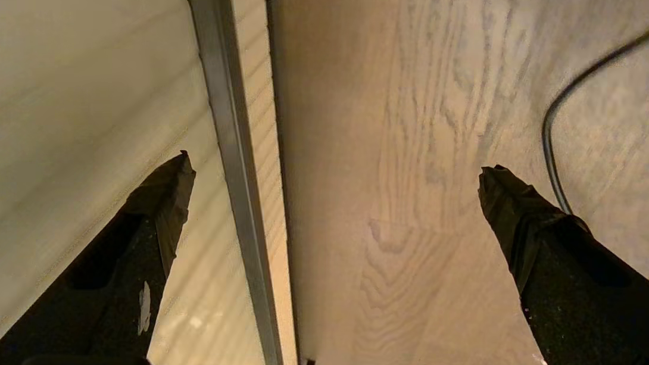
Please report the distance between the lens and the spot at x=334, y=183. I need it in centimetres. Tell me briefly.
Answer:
From the viewpoint of this photo, the spot at x=334, y=183 is 53.7 centimetres away.
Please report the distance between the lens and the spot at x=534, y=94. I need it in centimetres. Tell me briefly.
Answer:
From the viewpoint of this photo, the spot at x=534, y=94 is 39.6 centimetres away.
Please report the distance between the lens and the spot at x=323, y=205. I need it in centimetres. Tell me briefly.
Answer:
From the viewpoint of this photo, the spot at x=323, y=205 is 57.3 centimetres away.
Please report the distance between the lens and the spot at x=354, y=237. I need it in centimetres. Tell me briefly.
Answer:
From the viewpoint of this photo, the spot at x=354, y=237 is 59.5 centimetres away.
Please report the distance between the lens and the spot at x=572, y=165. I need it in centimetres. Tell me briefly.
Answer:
From the viewpoint of this photo, the spot at x=572, y=165 is 43.3 centimetres away.
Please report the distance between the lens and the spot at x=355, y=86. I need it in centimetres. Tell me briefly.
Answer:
From the viewpoint of this photo, the spot at x=355, y=86 is 43.8 centimetres away.
